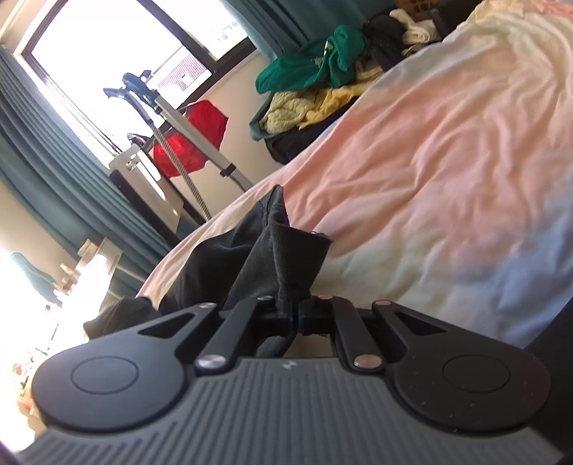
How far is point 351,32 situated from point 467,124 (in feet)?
3.18

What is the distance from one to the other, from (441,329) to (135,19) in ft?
6.46

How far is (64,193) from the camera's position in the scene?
1.30m

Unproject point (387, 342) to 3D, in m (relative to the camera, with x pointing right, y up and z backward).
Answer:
(0.029, -0.036, -0.071)

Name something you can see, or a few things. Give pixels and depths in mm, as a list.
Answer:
- bed (447, 161): 251 mm

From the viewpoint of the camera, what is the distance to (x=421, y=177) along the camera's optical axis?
26.5 centimetres

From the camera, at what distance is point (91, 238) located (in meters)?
1.47

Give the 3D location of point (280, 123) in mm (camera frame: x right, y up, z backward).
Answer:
(-50, 458, -1185)

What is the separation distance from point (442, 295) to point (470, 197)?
98 millimetres

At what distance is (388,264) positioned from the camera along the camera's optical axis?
0.23 metres

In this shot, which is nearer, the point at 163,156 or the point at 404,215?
the point at 404,215

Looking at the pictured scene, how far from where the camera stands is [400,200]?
0.27 m

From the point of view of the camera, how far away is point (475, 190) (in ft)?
0.68

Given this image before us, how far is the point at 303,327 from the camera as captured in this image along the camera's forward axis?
0.09m

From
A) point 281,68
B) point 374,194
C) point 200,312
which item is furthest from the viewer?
point 281,68

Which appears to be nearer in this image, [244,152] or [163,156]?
[163,156]

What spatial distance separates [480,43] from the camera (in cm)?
30.2

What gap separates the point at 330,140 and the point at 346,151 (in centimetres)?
4.2
